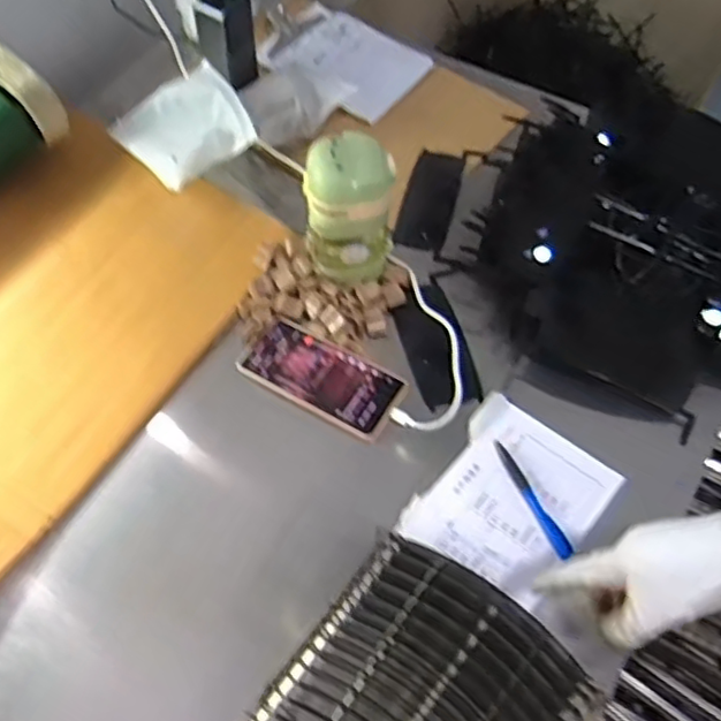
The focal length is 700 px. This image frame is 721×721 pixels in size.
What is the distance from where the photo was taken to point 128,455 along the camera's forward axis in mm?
672

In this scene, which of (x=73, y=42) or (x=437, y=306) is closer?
(x=437, y=306)

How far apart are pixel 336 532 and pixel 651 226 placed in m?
0.447

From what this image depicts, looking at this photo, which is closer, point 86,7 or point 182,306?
point 182,306

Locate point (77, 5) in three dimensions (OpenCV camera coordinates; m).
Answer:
(-0.429, -0.538, 1.055)

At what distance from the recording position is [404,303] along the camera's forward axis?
0.762 m

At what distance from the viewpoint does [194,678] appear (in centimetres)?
59.6

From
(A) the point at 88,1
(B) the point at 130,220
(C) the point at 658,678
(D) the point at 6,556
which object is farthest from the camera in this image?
(A) the point at 88,1

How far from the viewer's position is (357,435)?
673mm

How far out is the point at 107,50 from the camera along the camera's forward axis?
3.653 ft

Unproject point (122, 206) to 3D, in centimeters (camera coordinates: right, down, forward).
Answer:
(-27.3, -17.6, 79.7)

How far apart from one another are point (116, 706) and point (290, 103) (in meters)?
0.687

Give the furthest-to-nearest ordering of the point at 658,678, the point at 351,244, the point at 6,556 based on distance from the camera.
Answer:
the point at 658,678 > the point at 351,244 > the point at 6,556

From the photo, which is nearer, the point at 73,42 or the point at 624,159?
the point at 624,159

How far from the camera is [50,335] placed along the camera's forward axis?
72.8cm

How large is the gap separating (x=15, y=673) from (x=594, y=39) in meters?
1.898

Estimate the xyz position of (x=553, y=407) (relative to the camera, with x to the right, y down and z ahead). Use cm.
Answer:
(20.1, 4.9, 74.6)

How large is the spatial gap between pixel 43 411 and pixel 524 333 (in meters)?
0.490

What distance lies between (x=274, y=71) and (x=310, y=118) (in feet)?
0.462

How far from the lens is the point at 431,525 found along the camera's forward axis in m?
0.624

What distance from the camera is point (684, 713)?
875 mm

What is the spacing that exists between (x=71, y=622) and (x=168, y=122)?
552 millimetres

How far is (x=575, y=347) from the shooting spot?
77.0 centimetres
